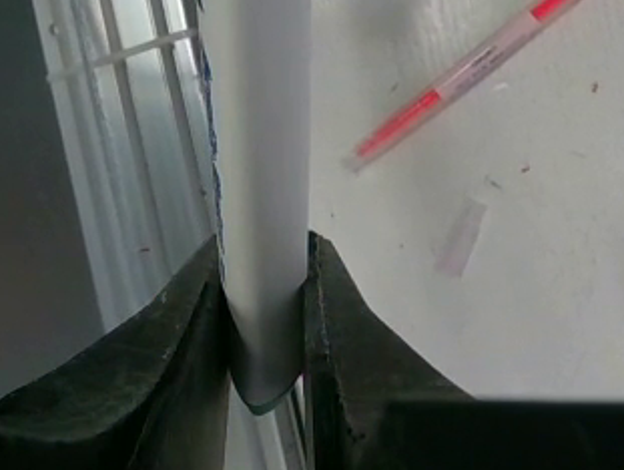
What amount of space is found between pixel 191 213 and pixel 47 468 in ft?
1.133

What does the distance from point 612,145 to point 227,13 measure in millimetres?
264

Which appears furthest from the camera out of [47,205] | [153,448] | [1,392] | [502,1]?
[1,392]

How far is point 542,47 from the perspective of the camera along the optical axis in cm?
31.1

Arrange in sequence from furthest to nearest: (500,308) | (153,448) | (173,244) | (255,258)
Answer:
1. (173,244)
2. (500,308)
3. (255,258)
4. (153,448)

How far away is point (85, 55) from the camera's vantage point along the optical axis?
1.299 feet

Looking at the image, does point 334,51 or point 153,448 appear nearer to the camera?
point 153,448

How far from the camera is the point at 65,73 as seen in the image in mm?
403

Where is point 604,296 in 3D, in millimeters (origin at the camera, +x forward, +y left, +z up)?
(320, -117, -24)

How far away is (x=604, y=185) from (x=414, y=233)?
3.20 inches

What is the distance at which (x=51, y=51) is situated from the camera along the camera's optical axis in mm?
404

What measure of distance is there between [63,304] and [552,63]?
0.284 meters

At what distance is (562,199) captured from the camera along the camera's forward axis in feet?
1.048

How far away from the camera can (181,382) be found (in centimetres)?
8.5

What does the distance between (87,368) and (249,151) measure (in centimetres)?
3.0

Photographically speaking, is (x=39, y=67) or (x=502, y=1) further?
(x=39, y=67)

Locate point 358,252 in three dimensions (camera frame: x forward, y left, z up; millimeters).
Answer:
(359, -21, -7)

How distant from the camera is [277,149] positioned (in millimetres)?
91

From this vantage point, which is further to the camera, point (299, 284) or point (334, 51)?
point (334, 51)

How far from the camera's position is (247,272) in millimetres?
106

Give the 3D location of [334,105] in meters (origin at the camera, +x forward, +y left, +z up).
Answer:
(0.351, -0.010, 0.058)

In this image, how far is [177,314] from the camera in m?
0.105

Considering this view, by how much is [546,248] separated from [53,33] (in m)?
0.267
